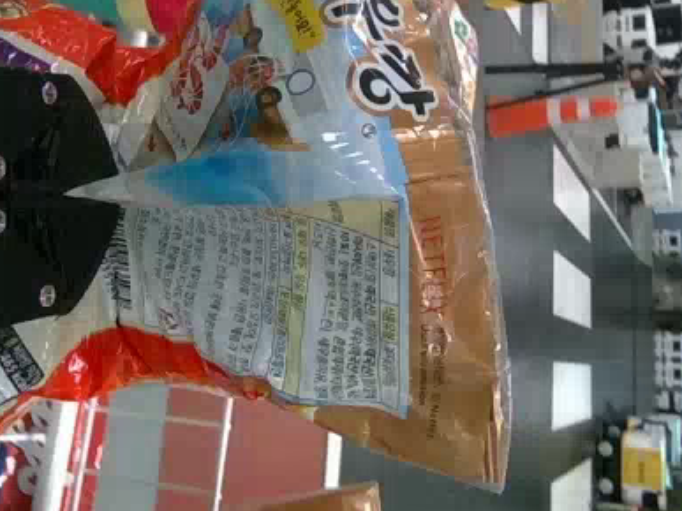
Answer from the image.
From the viewpoint of this photo, the point at 242,252 is 16 cm away.
The distance from the camera to the point at 36,462 comes out to 34 cm.
From the lens, the point at 53,118 is about 15 cm away.
Out of the point at 85,485 and the point at 288,376, the one further from the camera is the point at 85,485.
The camera sees the point at 81,478 at a depth of 34 cm.
The range from the camera to the point at 342,261 is 15 cm.
